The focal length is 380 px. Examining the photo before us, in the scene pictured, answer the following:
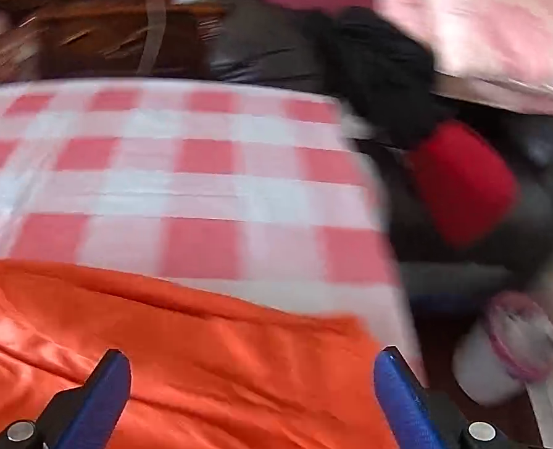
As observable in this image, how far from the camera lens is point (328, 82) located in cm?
64.6

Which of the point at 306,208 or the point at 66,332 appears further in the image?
the point at 306,208

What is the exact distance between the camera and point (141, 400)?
15.7 cm

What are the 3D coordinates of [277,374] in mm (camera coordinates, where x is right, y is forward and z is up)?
(1, 171, -71)

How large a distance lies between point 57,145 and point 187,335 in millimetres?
258

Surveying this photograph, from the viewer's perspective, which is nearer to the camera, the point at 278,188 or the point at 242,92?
the point at 278,188

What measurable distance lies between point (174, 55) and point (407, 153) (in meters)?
0.704

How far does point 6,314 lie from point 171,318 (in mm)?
95

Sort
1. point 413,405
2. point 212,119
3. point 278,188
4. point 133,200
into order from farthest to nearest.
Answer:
point 212,119
point 278,188
point 133,200
point 413,405

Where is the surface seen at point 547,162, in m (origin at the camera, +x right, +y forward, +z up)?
(0.617, 0.696, 0.154)

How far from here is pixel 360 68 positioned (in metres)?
0.634

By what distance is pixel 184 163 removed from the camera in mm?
326

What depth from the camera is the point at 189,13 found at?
0.887 meters

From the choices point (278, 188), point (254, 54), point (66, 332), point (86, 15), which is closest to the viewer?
point (66, 332)

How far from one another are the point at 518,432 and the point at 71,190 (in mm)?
1140

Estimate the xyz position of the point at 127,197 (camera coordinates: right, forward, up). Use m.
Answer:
(-0.117, 0.285, 0.023)

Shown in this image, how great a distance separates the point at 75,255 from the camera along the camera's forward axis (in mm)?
236

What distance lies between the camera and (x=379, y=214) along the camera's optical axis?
64.1cm

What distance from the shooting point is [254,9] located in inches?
31.05

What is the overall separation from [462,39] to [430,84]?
4.37 inches

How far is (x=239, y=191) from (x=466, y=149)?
43.6cm

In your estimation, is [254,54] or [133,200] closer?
[133,200]

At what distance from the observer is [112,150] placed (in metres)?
0.325
